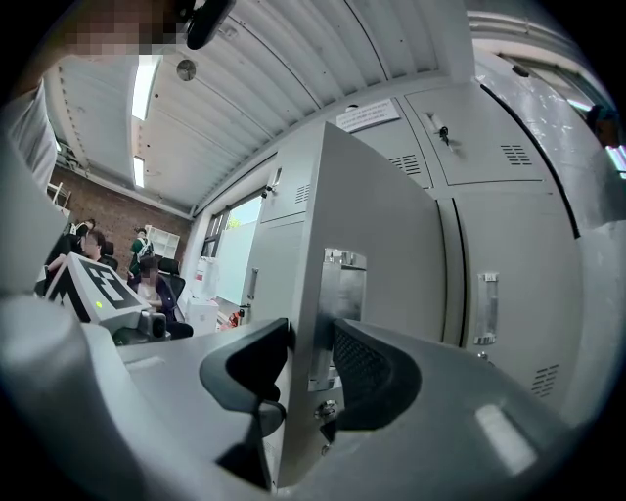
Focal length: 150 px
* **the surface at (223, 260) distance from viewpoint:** 2411 millimeters
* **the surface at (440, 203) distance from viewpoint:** 217 millimeters
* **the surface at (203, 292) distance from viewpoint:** 1231 millimeters
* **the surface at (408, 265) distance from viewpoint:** 139 millimeters
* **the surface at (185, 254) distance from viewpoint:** 3293 millimeters
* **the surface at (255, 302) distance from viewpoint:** 444 millimeters
